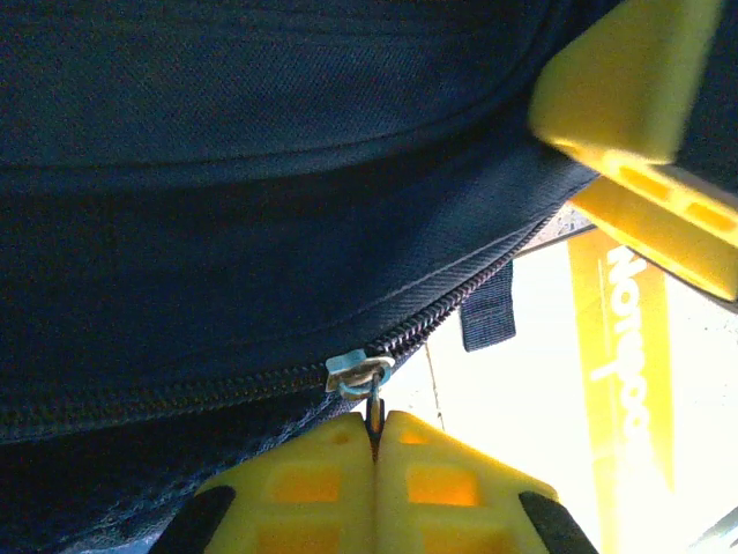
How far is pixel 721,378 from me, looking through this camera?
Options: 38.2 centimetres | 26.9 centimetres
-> 26.9 centimetres
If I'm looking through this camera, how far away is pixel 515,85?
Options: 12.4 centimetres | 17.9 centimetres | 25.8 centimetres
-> 12.4 centimetres
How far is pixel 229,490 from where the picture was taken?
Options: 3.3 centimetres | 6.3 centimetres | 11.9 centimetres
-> 6.3 centimetres
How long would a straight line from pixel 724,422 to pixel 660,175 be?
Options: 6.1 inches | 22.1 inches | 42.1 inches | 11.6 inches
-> 11.6 inches
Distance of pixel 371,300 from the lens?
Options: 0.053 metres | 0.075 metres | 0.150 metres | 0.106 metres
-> 0.106 metres
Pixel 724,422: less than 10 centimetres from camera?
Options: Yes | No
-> No
